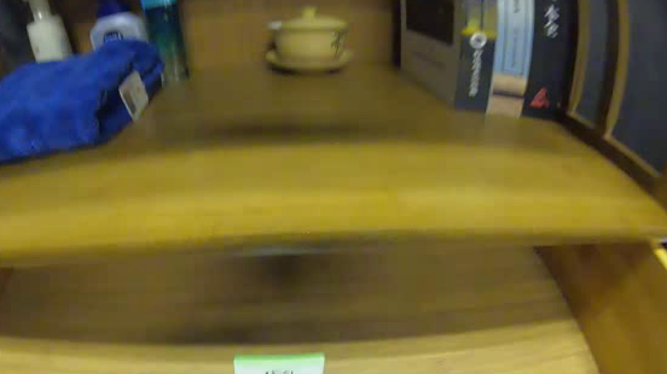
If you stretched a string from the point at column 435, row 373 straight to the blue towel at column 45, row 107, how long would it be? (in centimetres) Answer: That's roughly 35.4 cm.
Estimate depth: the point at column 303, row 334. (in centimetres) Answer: 24.1 cm from the camera.
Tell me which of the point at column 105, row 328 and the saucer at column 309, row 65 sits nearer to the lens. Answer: The point at column 105, row 328 is the nearer one.
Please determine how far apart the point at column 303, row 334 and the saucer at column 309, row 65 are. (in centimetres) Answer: 34.2 cm
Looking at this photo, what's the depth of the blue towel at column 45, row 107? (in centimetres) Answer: It's 24.1 cm away.
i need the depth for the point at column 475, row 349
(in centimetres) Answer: 24.1 cm from the camera.
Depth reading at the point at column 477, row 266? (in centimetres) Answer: Close to 31.8 cm.
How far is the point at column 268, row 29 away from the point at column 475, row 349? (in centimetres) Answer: Straight line: 47.9 cm.
